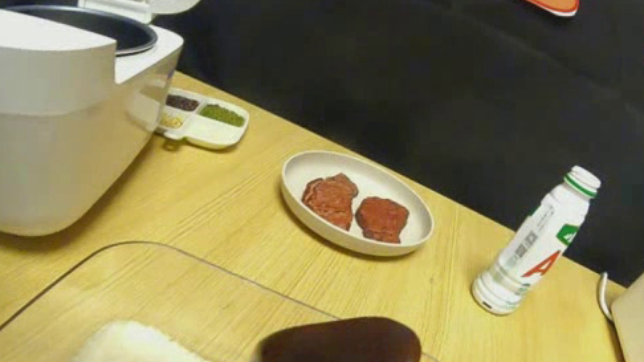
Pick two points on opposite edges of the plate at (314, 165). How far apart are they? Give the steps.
True size: about 20.6 cm
Edges: (283, 168), (425, 239)
Size in pixels = sqrt((425 - 283)^2 + (239 - 168)^2) = 159 px
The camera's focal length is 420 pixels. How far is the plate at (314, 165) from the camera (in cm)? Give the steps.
Depth = focal length * true size / size in pixels = 420 * 20.6 / 159 = 54.4 cm
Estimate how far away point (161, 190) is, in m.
0.46
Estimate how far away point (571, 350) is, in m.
0.37
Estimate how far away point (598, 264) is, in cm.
63.8
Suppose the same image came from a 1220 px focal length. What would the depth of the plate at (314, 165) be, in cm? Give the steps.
Depth = focal length * true size / size in pixels = 1220 * 20.6 / 159 = 158.1 cm
